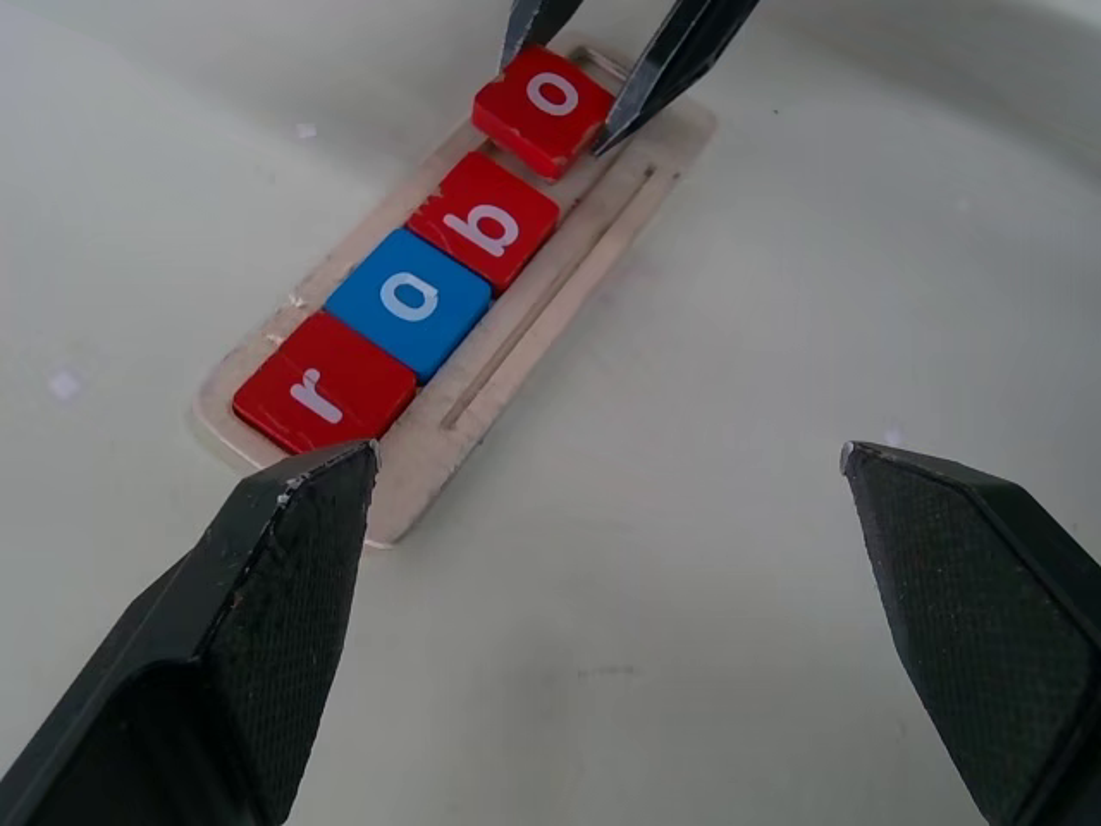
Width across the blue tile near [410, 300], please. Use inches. ~1.3 inches.
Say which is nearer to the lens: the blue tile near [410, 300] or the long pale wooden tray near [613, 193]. The blue tile.
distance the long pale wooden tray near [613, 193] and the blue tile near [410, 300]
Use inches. ~2.7 inches.
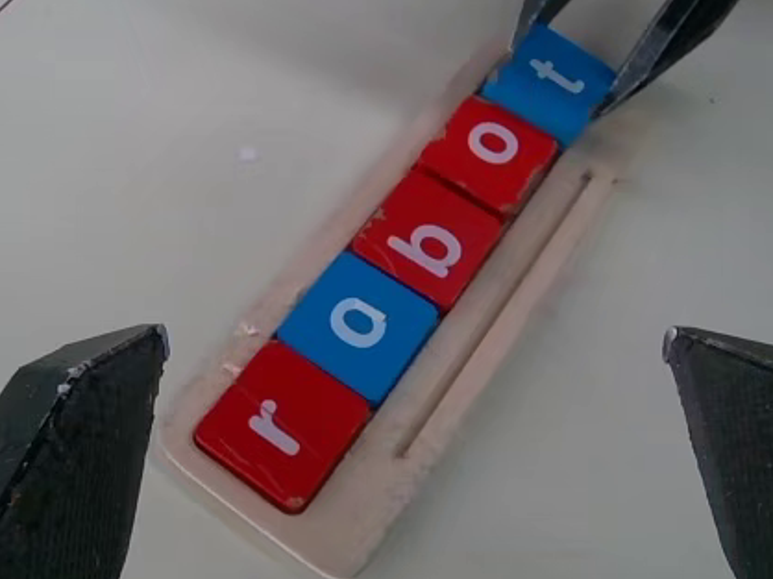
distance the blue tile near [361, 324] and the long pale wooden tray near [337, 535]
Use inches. ~2.1 inches.
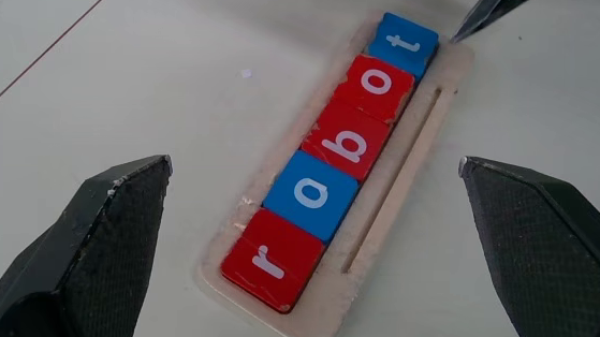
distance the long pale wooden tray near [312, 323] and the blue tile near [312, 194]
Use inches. ~2.0 inches.
